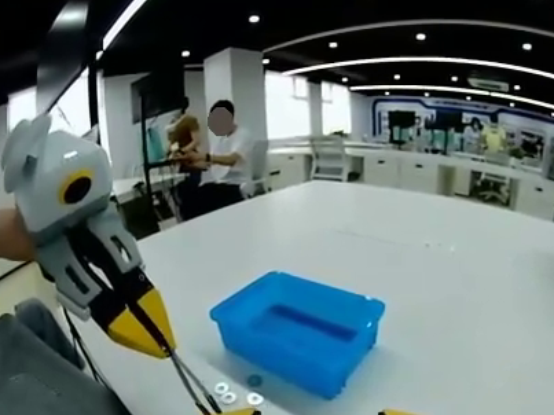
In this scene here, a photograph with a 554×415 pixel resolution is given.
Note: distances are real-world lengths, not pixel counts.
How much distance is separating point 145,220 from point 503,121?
6.273 meters

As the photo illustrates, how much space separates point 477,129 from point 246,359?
5892mm

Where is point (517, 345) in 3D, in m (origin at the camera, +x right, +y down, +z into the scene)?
(0.303, 0.158, 0.241)

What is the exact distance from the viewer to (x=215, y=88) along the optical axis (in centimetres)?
425.3

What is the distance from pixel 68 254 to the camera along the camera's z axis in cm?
17.5

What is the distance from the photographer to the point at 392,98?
5763mm

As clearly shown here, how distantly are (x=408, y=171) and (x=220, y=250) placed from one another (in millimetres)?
2459

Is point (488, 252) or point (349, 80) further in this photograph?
point (349, 80)

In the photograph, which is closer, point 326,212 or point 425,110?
point 326,212

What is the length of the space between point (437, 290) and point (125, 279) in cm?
42.6

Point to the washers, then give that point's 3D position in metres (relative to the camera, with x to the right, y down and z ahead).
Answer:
[228,397], at (-0.055, 0.185, 0.242)

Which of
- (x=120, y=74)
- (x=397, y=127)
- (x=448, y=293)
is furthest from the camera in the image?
(x=397, y=127)

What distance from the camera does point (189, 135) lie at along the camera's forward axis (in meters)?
2.461

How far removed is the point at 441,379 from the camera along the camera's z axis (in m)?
0.226

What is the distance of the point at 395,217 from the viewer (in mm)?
759

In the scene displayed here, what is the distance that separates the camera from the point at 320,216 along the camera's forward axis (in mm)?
807

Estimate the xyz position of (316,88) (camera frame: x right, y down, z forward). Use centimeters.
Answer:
(78.8, -269.0, 607.1)

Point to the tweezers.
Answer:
(186, 371)

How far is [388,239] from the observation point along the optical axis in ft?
2.012

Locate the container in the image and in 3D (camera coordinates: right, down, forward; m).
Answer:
(298, 324), at (0.026, 0.148, 0.345)
